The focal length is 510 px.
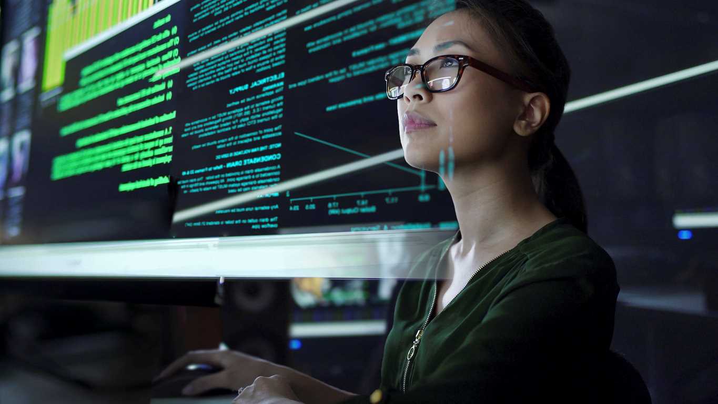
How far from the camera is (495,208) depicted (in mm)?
529

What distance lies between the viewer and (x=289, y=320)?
2.44 feet

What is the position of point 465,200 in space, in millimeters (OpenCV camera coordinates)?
(114, -2, 543)

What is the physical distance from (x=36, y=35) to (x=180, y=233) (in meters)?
1.06

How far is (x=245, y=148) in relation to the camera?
81 centimetres

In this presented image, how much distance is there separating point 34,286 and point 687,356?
4.97 ft

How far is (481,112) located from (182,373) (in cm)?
57

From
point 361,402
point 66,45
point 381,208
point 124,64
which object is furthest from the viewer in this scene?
point 66,45

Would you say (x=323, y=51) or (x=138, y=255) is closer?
(x=323, y=51)

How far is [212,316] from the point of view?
0.82 m

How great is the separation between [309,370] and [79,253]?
0.70m

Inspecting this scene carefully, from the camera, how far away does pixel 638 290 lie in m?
0.63

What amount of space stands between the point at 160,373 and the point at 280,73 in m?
0.52

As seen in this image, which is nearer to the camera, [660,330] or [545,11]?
[660,330]

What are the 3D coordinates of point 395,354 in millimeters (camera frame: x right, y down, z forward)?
(40, 169, 562)

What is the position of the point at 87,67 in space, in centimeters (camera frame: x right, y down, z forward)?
(-66, -33, 123)

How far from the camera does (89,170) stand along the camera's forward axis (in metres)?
1.16

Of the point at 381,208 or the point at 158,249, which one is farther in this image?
the point at 158,249

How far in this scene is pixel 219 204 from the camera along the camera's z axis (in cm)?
84

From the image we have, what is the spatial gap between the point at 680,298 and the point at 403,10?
1.54 ft

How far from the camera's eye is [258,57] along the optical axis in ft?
2.65

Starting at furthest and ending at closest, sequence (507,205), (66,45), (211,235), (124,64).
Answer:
(66,45) > (124,64) > (211,235) > (507,205)

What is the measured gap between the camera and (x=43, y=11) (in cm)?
148
